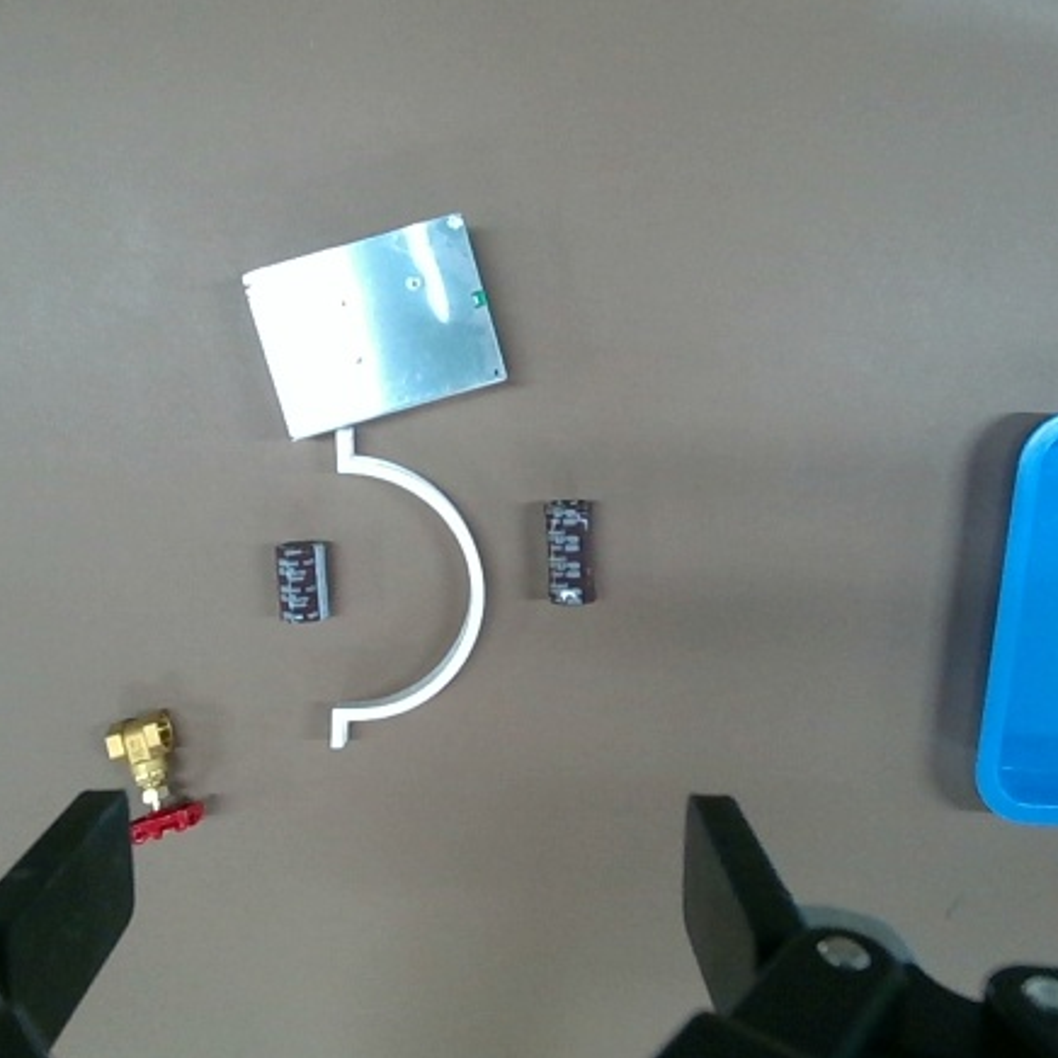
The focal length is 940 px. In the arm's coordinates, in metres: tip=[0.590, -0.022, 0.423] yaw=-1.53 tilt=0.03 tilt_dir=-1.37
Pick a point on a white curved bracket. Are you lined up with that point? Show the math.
White curved bracket: at (357, 467)
Spot straight below the gripper: (430, 533)
Gap right in the image ≈ -0.042 m
Gap up in the image ≈ 0.045 m
Image right, in the arm's axes = (cos(yaw), sin(yaw)) = (cos(-1.53), sin(-1.53)) = (0.041, -0.999)
Image up, in the arm's axes = (-sin(yaw), cos(yaw)) = (0.999, 0.041)
Move = gap right × image right + gap up × image up = -0.042 × (0.041, -0.999) + 0.045 × (0.999, 0.041) = (0.043, 0.044) m
Target = tip + move = (0.590, -0.022) + (0.043, 0.044) = (0.633, 0.022) m
Length of the move = √(0.043² + 0.044²) = 0.062 m
Lined up (within 0.02 m)? 0.062 ≥ 0.02, so no
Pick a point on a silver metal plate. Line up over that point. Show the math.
Silver metal plate: at (374, 323)
Spot straight below the gripper: (430, 533)
Gap right in the image ≈ -0.029 m
Gap up in the image ≈ 0.127 m
Image right, in the arm's axes = (cos(yaw), sin(yaw)) = (cos(-1.53), sin(-1.53)) = (0.041, -0.999)
Image up, in the arm's axes = (-sin(yaw), cos(yaw)) = (0.999, 0.041)
Move = gap right × image right + gap up × image up = -0.029 × (0.041, -0.999) + 0.127 × (0.999, 0.041) = (0.126, 0.034) m
Target = tip + move = (0.590, -0.022) + (0.126, 0.034) = (0.716, 0.012) m
Length of the move = √(0.126² + 0.034²) = 0.131 m
Already lined up (within 0.02 m)? 0.131 ≥ 0.02, so no
